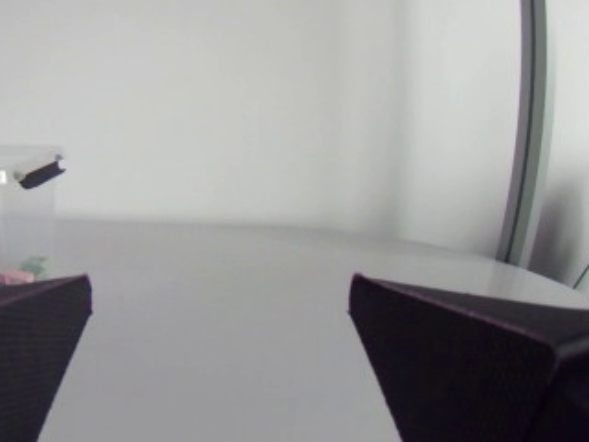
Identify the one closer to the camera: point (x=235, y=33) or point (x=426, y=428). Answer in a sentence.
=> Measured from the camera, the closer of point (x=235, y=33) and point (x=426, y=428) is point (x=426, y=428).
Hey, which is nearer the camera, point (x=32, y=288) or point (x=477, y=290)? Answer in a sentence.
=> In the comparison between point (x=32, y=288) and point (x=477, y=290), the closer to the camera is point (x=32, y=288).
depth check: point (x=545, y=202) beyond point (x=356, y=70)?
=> yes
